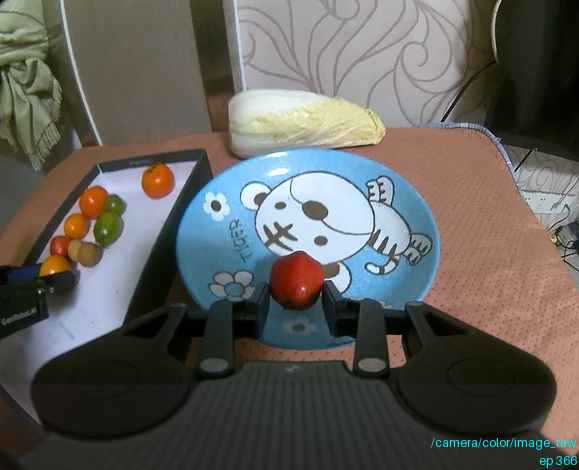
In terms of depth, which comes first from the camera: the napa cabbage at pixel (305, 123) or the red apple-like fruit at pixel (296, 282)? the red apple-like fruit
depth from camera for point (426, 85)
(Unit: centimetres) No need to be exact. approximately 41 cm
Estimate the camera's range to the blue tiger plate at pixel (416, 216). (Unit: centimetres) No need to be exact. approximately 21 cm
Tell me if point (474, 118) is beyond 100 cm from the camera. no
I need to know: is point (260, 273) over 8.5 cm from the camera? yes
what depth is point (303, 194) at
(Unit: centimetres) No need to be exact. approximately 26 cm
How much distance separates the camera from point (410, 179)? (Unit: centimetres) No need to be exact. approximately 28 cm
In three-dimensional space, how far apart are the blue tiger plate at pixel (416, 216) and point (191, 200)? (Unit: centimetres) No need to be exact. approximately 20 cm
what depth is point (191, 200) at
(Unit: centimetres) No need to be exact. approximately 23 cm
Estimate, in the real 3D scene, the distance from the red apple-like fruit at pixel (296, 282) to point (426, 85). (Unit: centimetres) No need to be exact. approximately 47 cm
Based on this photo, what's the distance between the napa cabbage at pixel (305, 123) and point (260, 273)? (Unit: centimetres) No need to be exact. approximately 17 cm
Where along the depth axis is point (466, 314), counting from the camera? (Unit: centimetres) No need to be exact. approximately 16 cm
